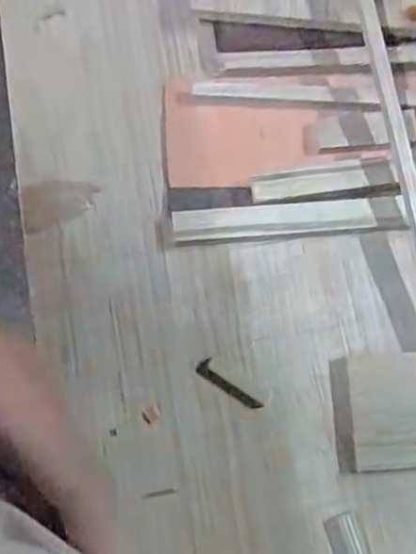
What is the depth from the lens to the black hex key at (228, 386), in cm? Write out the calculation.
Edge pixels: (199, 361), (253, 410)
Physical span across the line of sight ≈ 6.7 cm
Span in the image = √((253 - 199)² + (410 - 361)²) = 73 px
Focal length ≈ 640 px
Distance = focal length × physical span / span in the image = 640 × 6.7 / 73 = 58.7 cm
